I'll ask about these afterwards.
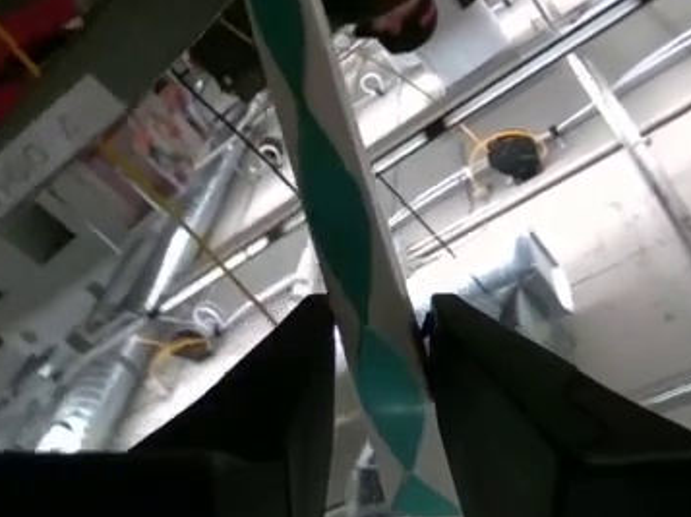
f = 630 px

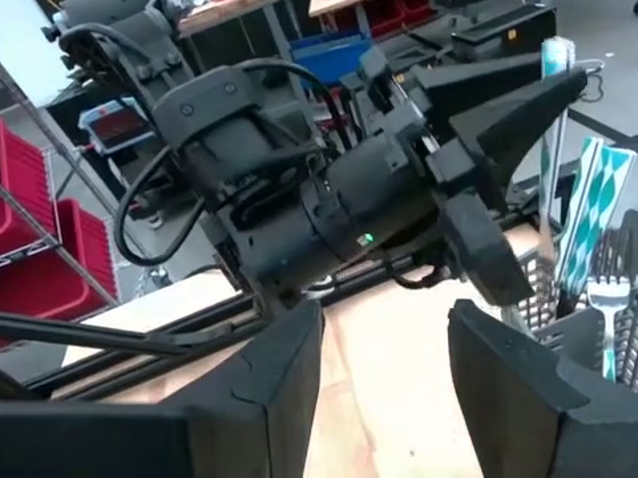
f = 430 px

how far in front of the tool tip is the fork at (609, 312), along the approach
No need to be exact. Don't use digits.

eight inches

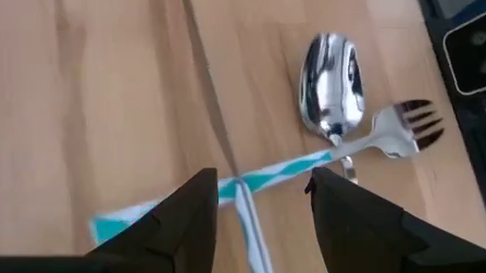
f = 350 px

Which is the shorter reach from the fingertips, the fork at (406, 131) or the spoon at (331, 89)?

the spoon

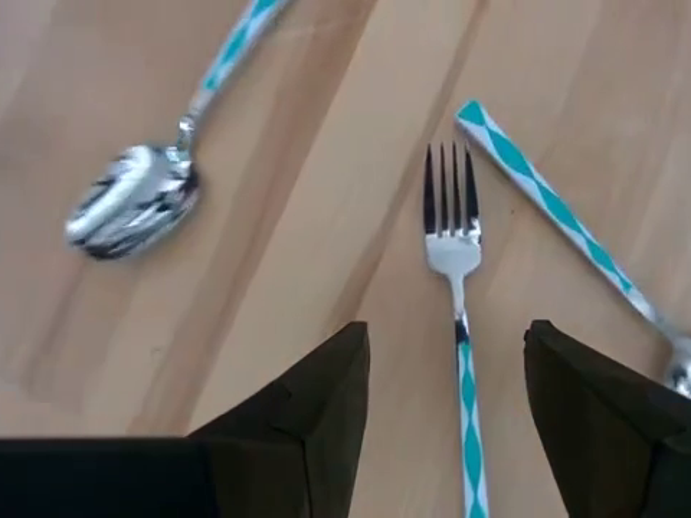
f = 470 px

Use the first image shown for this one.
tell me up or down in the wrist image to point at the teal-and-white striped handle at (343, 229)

up

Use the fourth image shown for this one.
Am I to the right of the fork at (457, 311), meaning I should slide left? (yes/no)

no

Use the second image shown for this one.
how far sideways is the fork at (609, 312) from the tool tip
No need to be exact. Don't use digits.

right: seven inches

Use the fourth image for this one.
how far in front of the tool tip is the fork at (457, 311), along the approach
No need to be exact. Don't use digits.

three inches

